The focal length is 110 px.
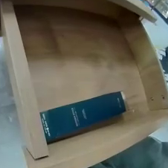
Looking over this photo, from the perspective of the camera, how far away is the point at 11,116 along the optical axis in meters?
0.384

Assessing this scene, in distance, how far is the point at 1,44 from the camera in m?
0.560

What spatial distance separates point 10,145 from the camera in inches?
12.56

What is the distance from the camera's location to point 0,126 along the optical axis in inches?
13.27
